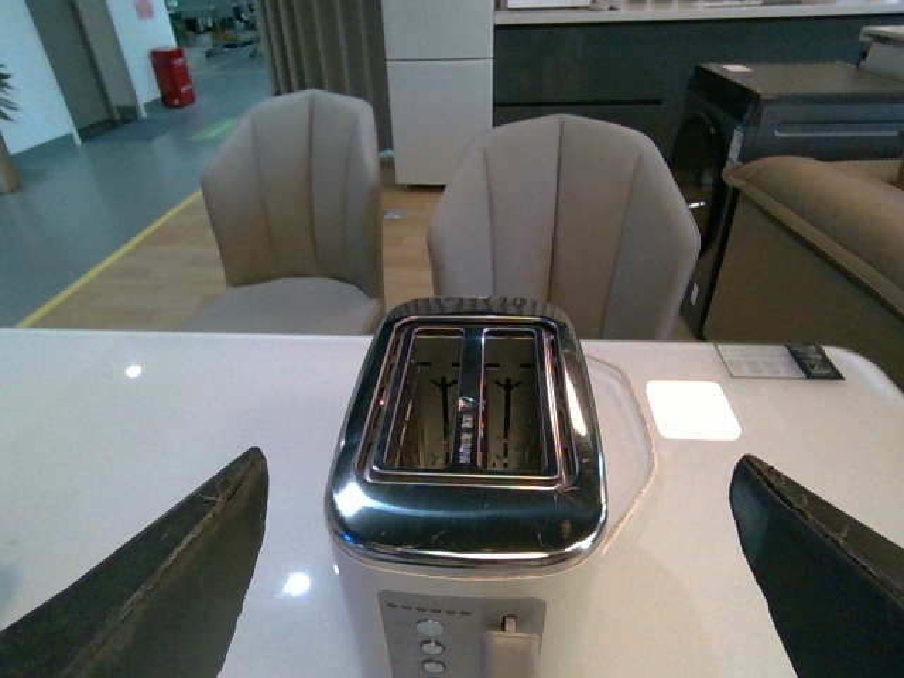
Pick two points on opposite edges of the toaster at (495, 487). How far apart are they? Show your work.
Real size: about 14.9 cm
Edge pixels: (328, 487), (605, 487)
Size in the image = 605 - 328 = 277 px
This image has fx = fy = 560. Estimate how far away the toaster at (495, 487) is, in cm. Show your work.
Depth = focal length * real size / size in the image = 560 * 14.9 / 277 = 30.1 cm
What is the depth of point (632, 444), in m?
0.595
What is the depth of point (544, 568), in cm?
26.8
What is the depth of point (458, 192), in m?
1.054
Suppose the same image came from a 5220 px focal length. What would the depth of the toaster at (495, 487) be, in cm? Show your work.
Depth = focal length * real size / size in the image = 5220 * 14.9 / 277 = 280.8 cm
